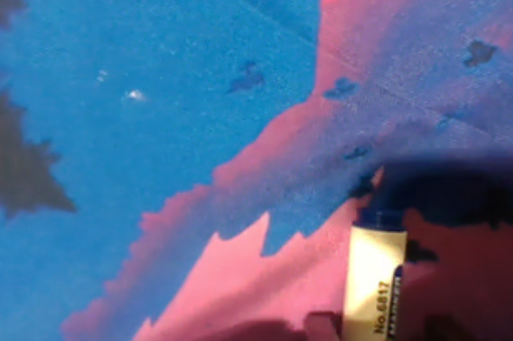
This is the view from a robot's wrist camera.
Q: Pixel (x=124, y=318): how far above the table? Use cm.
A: 0.0
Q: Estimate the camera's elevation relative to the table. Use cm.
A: 21.7
